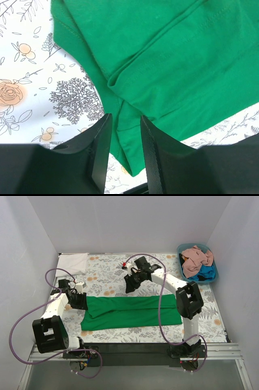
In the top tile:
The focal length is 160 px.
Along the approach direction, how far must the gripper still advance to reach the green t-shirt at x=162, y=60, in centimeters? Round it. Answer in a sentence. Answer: Depth-wise, along the approach, the green t-shirt at x=162, y=60 lies in front of the fingers by 6 centimeters.
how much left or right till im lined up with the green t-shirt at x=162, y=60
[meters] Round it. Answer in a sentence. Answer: Measured left/right from the fingertips, the green t-shirt at x=162, y=60 sits 0.04 meters right.
